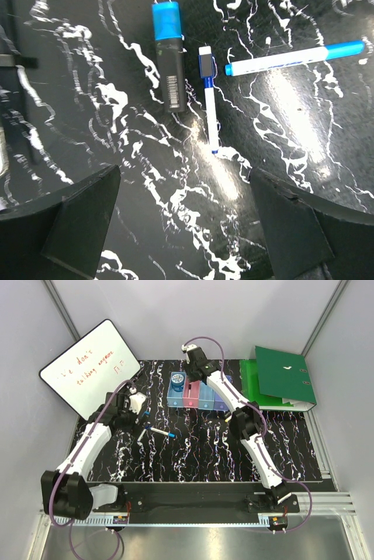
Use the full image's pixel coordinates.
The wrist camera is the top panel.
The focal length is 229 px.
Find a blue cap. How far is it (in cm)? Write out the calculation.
Pixel: (167, 21)
Edges: (153, 22), (180, 19)
Apparent size = sqrt((180 - 153)^2 + (22 - 19)^2) = 27 px
Physical size: about 2.6 cm
Distance from the camera = focal length * physical size / apparent size = 229 * 2.6 / 27 = 22.1 cm
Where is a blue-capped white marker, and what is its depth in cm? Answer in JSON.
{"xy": [292, 57], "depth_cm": 21.7}
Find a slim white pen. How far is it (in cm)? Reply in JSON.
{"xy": [209, 99], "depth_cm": 23.7}
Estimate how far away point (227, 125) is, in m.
0.249
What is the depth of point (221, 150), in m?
0.257
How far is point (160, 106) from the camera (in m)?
0.255
